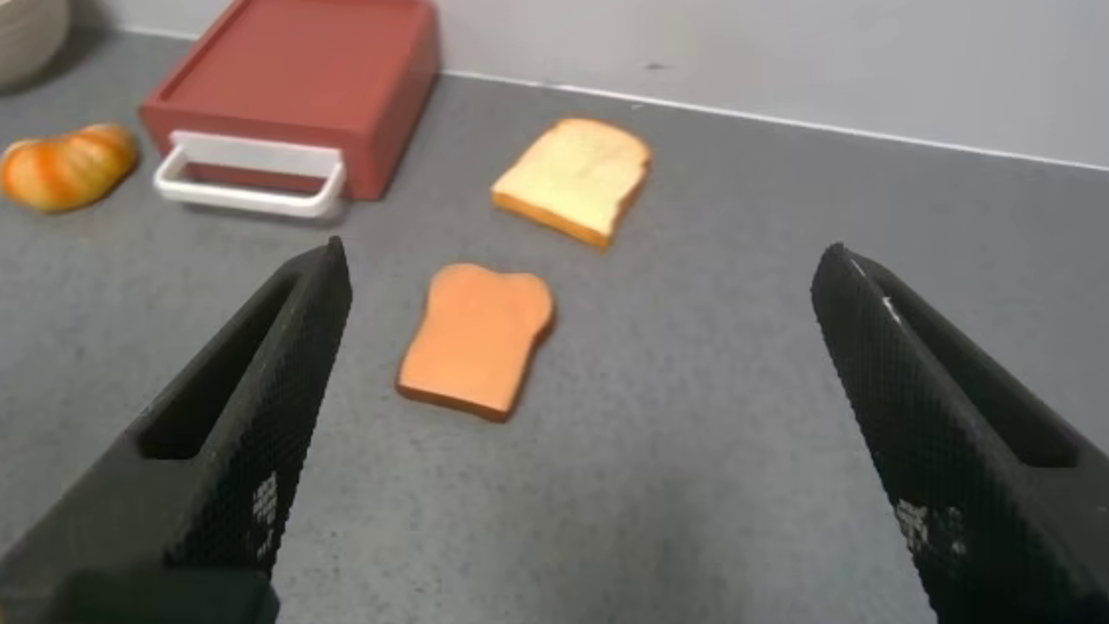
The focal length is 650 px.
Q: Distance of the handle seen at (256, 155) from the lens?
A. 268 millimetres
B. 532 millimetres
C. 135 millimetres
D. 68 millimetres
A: B
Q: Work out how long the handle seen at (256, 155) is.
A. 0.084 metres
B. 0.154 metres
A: B
